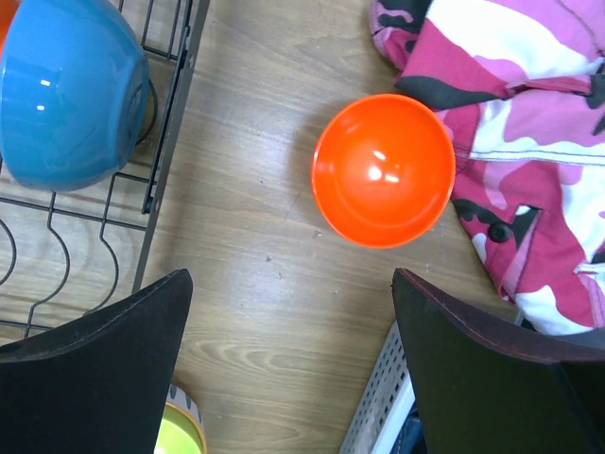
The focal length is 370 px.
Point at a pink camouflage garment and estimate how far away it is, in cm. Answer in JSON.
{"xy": [509, 73], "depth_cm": 28.0}
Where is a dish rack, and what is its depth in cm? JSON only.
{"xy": [74, 248], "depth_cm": 29.1}
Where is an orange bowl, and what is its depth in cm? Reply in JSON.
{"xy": [383, 170], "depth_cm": 29.9}
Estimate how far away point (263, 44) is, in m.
0.29
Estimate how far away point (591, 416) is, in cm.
5.0
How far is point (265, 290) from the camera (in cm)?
33.1
